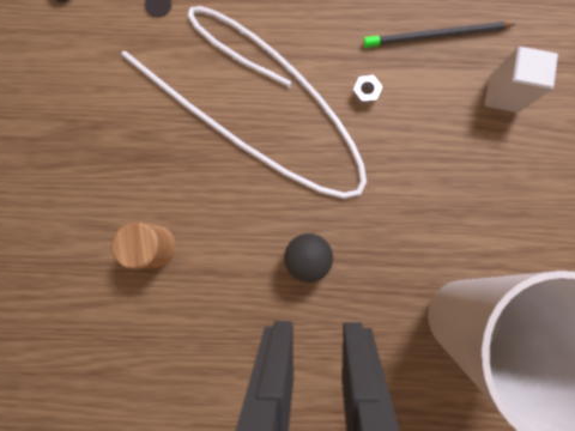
- Between the block at (521, 79) and the cup at (551, 350), which is nearer the lens? Reply in plain English.
- the cup
- Does pixel (149, 143) sit beyond the 100 mm mark from the camera? Reply YES or NO.
- YES.
- Guess how far the cylinder at (143, 246) is from the lens. Answer in millimeters. Reply in plain English.
- 233 mm or so.
- I'm trying to figure out if the ball at (308, 258) or the pencil at (435, 34) is closer to the camera. Which? Reply in plain English.
- Looks like the ball.
